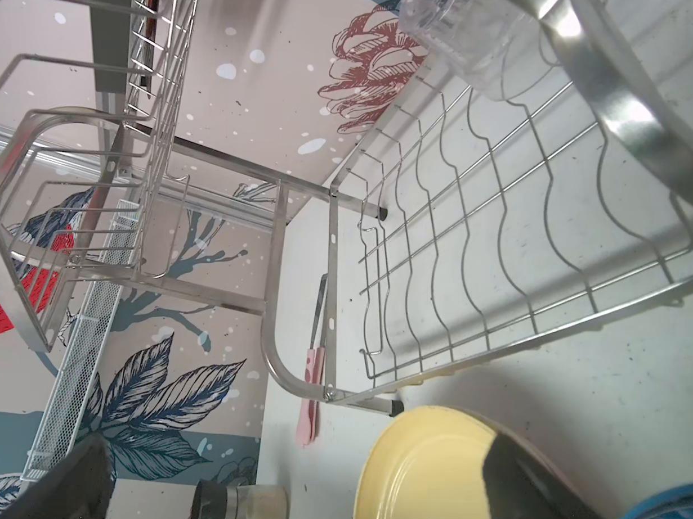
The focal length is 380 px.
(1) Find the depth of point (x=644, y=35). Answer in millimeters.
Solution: about 272 millimeters
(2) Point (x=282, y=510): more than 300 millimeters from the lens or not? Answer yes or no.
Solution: yes
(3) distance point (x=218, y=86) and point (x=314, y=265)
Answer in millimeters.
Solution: about 335 millimeters
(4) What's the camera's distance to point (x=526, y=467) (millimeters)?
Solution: about 87 millimeters
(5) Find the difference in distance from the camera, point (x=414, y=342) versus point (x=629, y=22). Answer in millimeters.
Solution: about 120 millimeters
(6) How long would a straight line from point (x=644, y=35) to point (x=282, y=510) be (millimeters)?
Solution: about 631 millimeters
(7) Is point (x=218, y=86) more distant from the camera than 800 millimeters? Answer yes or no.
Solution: no
